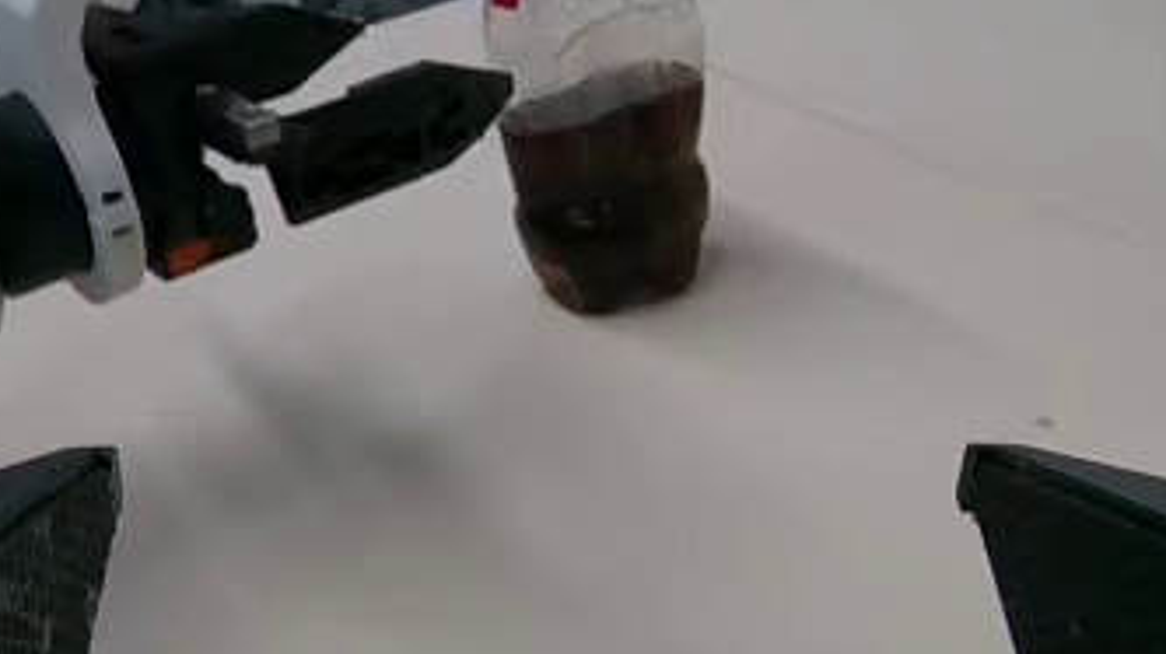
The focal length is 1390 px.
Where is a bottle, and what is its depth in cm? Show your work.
Pixel: (597, 12)
Edges: (514, 70), (701, 43)
Apparent size = sqrt((701 - 514)^2 + (70 - 43)^2) = 189 px
True size ≈ 5.4 cm
Depth = focal length * true size / apparent size = 1390 * 5.4 / 189 = 39.7 cm
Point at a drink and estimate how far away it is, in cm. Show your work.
Pixel: (611, 183)
Edges: (518, 206), (705, 173)
Apparent size = sqrt((705 - 518)^2 + (206 - 173)^2) = 190 px
True size ≈ 5.7 cm
Depth = focal length * true size / apparent size = 1390 * 5.7 / 190 = 41.7 cm
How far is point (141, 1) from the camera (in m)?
0.33
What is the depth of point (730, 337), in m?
0.43
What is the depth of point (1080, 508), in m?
0.09
